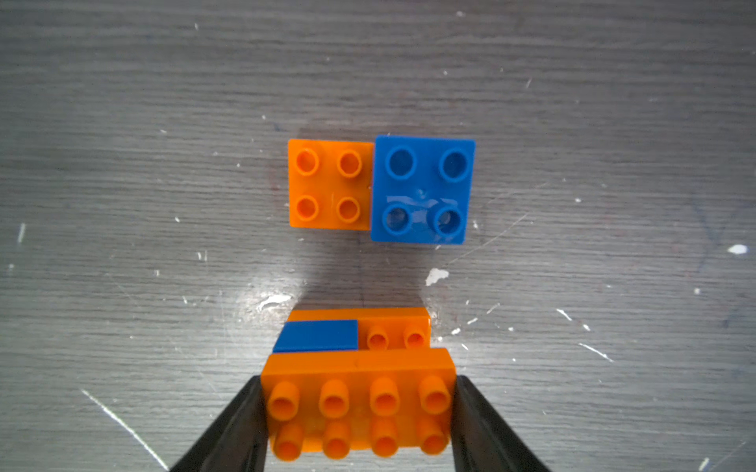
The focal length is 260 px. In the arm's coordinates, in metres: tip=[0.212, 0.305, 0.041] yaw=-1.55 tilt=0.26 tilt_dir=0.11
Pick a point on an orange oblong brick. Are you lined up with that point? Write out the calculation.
Orange oblong brick: at (359, 364)
Spot straight below the gripper: (368, 388)
Error right in the picture ≈ -0.003 m
Error up in the picture ≈ 0.014 m
Picture right, in the arm's axes = (cos(yaw), sin(yaw)) = (cos(-1.55), sin(-1.55)) = (0.021, -1.000)
Picture up, in the arm's axes = (-sin(yaw), cos(yaw)) = (1.000, 0.021)
Move = error right * picture right + error up * picture up = -0.003 * (0.021, -1.000) + 0.014 * (1.000, 0.021) = (0.014, 0.003) m
Goal = tip + move = (0.212, 0.305) + (0.014, 0.003) = (0.226, 0.308) m
Length of the move = sqrt(0.014^2 + 0.003^2) = 0.014 m
Lined up (within 0.02 m)? 0.014 < 0.02, so yes
